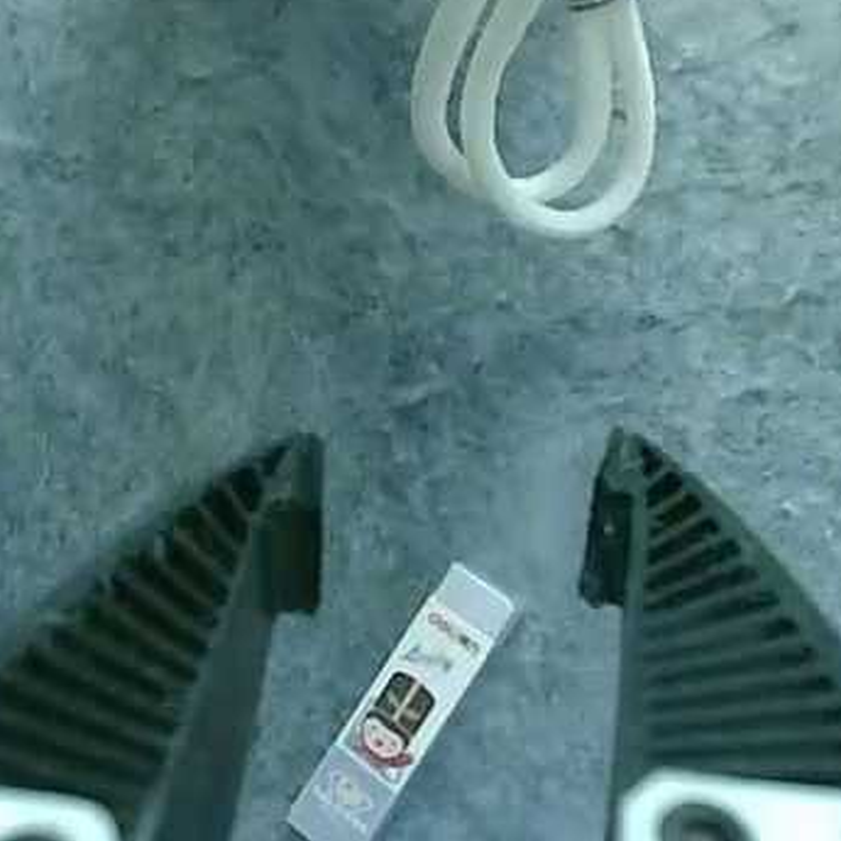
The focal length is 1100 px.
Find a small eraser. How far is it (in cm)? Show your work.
Position in the image: (345, 805)
Endpoints: (367, 691), (437, 735)
Size in the image = √((437 - 367)² + (735 - 691)²) = 83 px
Real size ≈ 1.6 cm
Depth = focal length · real size / size in the image = 1100 · 1.6 / 83 = 21.2 cm
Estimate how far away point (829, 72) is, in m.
0.248
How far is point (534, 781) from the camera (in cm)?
22.2
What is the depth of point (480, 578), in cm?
23.3
